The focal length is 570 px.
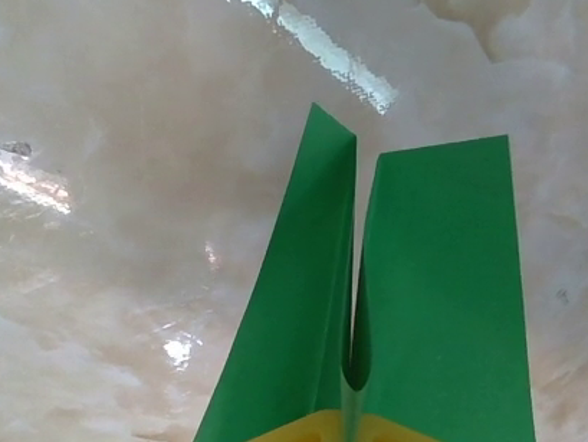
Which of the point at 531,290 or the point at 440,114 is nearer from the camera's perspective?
the point at 440,114

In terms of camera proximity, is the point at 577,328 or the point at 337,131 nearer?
the point at 337,131

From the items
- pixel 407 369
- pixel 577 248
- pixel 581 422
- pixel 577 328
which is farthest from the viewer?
pixel 581 422

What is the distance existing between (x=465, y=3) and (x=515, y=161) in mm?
65

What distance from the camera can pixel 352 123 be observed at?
167mm

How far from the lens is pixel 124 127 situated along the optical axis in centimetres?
14.8

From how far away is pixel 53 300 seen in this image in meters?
0.17

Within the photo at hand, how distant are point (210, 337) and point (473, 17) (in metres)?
0.13

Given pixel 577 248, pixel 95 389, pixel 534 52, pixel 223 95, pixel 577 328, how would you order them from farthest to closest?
pixel 577 328 > pixel 577 248 > pixel 95 389 > pixel 534 52 > pixel 223 95

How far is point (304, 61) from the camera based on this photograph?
5.98 inches

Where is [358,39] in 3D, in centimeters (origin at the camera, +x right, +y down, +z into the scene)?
(1.8, -4.9, 15.3)

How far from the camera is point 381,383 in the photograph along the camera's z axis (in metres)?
0.10

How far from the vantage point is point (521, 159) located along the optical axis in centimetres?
19.7

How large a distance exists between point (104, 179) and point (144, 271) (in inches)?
1.34

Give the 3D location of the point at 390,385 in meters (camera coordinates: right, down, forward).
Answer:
(0.018, 0.030, 0.103)

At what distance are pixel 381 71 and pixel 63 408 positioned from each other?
0.499 feet

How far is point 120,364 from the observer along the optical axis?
193 millimetres

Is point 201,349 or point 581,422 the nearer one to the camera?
point 201,349

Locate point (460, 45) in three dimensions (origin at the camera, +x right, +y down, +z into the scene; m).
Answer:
(0.049, -0.051, 0.163)

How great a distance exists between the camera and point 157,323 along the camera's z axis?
18.8 centimetres

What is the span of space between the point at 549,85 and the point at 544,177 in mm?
39

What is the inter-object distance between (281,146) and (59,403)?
11.6 centimetres

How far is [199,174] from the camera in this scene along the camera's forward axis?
0.531 ft
